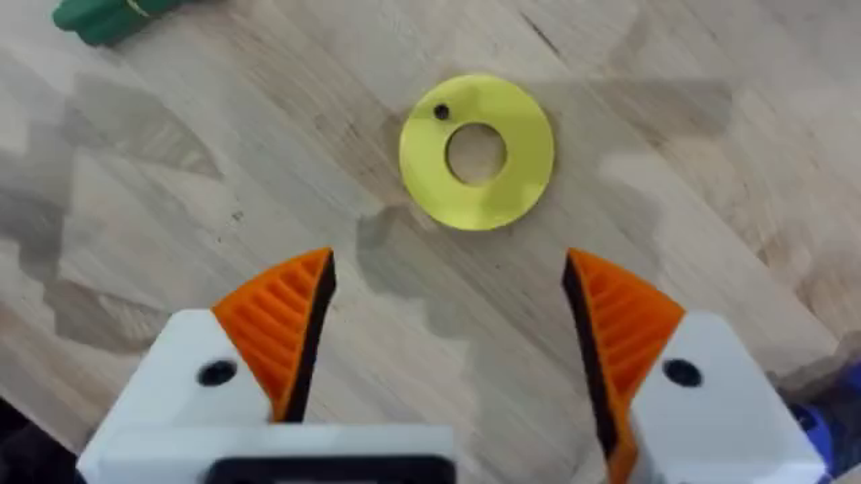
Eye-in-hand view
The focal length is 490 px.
Q: What distance is the yellow disc at (476, 151) from the camera at?
A: 29.5cm B: 48.0cm
A: A
Q: What would you say the width of the yellow disc at (476, 151) is?
A: 18.5cm B: 8.8cm C: 2.0cm D: 4.2cm
A: B
